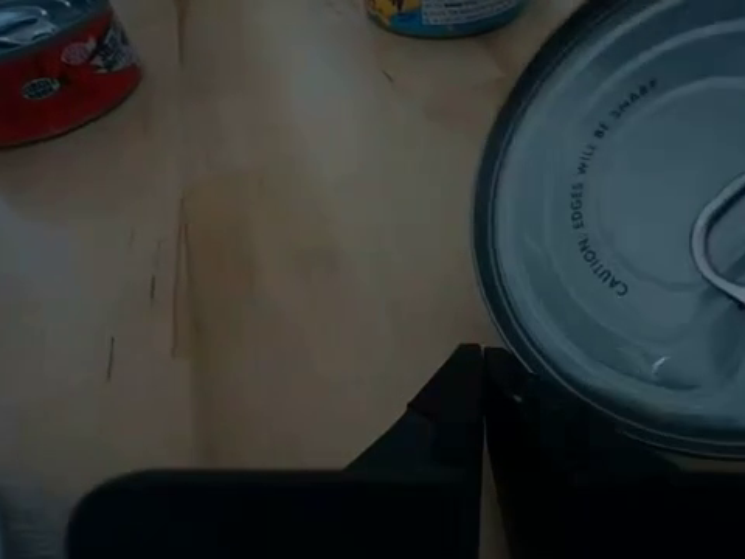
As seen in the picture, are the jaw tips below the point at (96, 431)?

no

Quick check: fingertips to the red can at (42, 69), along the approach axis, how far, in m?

0.103 meters

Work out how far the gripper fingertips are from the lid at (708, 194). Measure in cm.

6.1 centimeters

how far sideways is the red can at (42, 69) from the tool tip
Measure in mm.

left 159 millimeters

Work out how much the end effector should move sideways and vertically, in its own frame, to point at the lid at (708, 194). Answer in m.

right 0.047 meters, up 0.037 meters

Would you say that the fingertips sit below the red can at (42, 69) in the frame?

yes

